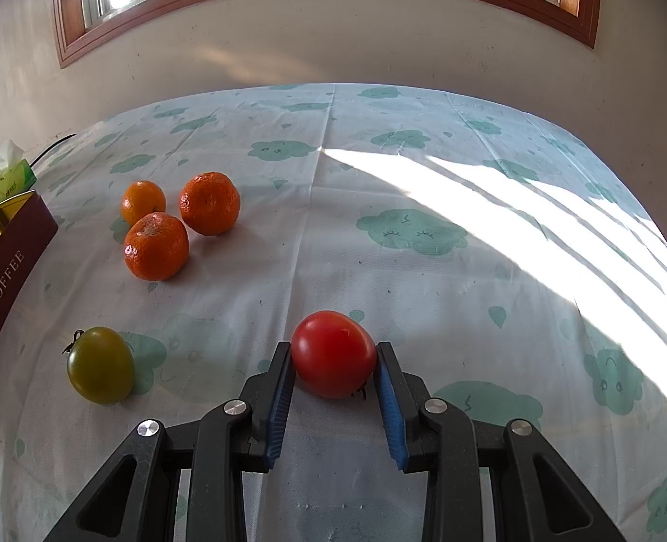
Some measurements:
Prompt: Tell me whether the red tomato at pixel column 334, row 353 is closer to the camera than pixel column 368, row 287. Answer yes or no.
Response: yes

Prompt: Pick the nearer of pixel column 466, row 388 and the cloth at pixel column 501, row 220.
Response: pixel column 466, row 388

Prompt: Which of pixel column 403, row 269 and pixel column 374, row 363 is the camera farther from?
Response: pixel column 403, row 269

Prompt: Check whether the distance from the camera to pixel column 340, row 75 exceeds 300 millimetres. Answer yes or no.
Response: yes

Prompt: what is distance of pixel column 413, row 79 to the camera
A rough figure will do. Write numbers in words.
Response: five hundred forty-four millimetres

Prompt: Camera-to-pixel column 484, row 222 range? A rough figure will do. Write numbers in words.
Response: one hundred eighty-nine millimetres

Prompt: Estimate the true distance between the red tomato at pixel column 334, row 353 and the cloth at pixel column 501, row 220. A rough figure will do. Write numbers in words.
Response: one hundred seventy millimetres

Prompt: Work out how far pixel column 368, row 287 is from pixel column 484, row 222. A rough figure will do. Write numbers in words.
Response: one hundred six millimetres

